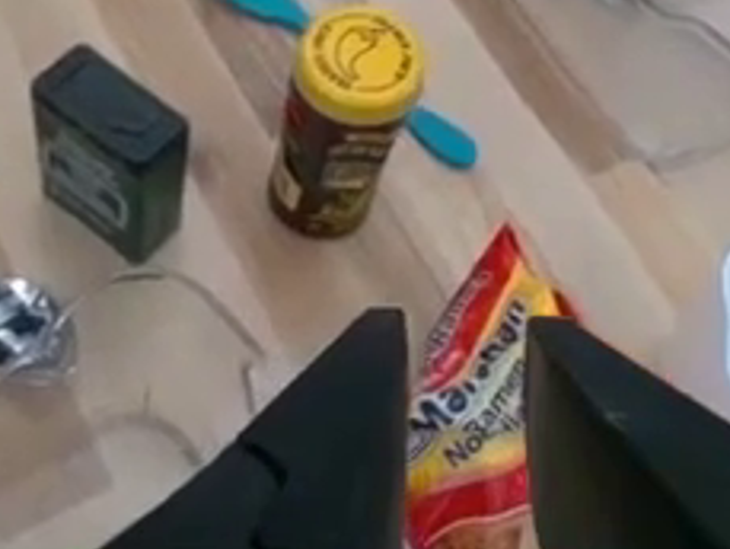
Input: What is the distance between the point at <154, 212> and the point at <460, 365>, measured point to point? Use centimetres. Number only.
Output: 13.7
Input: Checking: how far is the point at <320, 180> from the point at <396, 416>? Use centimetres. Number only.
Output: 34.5
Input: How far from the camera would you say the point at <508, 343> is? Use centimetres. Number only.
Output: 39.6
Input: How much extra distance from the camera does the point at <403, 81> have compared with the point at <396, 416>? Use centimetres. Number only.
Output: 29.5
